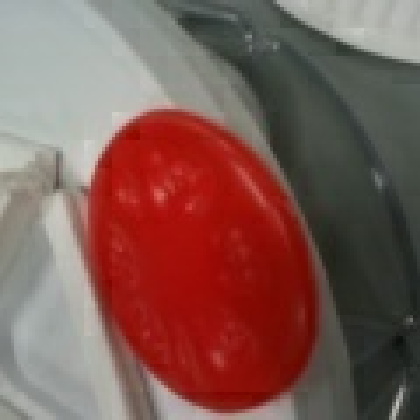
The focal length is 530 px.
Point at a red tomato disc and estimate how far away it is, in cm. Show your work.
Position in the image: (201, 257)
Endpoints: (134, 121), (271, 396)
Size in the image = sqrt((271 - 134)^2 + (396 - 121)^2) = 307 px
Real size ≈ 6.1 cm
Depth = focal length * real size / size in the image = 530 * 6.1 / 307 = 10.5 cm
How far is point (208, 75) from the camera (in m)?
0.118
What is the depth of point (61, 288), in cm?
15.5
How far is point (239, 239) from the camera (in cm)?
9.6
